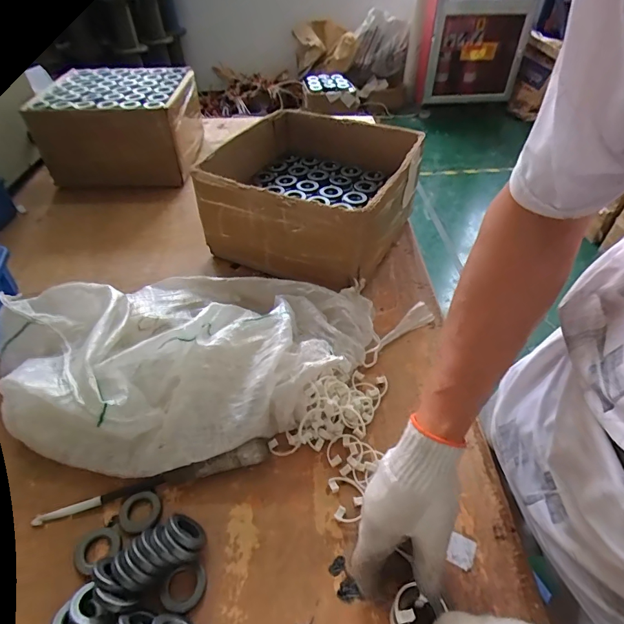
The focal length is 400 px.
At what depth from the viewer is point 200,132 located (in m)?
1.290

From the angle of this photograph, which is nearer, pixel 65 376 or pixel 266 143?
pixel 65 376

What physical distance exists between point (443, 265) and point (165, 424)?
70.49 inches

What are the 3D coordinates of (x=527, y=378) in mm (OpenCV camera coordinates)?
(231, 71, 432)

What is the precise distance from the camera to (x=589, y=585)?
1.141 ft

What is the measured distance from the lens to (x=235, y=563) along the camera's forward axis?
0.412 m

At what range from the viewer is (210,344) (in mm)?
476

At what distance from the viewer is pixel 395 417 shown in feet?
1.738

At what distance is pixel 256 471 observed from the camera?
0.477 meters

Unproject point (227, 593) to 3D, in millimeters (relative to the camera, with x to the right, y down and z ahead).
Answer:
(-82, 272, 390)

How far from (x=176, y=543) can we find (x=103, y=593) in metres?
0.069

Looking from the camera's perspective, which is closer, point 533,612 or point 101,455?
point 533,612

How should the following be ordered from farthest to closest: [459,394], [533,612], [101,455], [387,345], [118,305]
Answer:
1. [387,345]
2. [118,305]
3. [101,455]
4. [533,612]
5. [459,394]

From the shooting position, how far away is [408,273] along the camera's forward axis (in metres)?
0.735

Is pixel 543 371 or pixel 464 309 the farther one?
pixel 543 371

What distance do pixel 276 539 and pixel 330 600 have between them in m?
0.078

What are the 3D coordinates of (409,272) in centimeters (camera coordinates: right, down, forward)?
(17.9, -7.2, 73.7)

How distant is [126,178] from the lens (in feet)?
3.182

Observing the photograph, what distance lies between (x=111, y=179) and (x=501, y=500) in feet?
3.363

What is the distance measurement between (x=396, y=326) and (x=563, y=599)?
0.437 metres

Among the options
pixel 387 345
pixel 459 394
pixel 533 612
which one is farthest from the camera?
pixel 387 345

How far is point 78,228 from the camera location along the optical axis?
0.868 metres

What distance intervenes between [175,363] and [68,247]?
497 millimetres
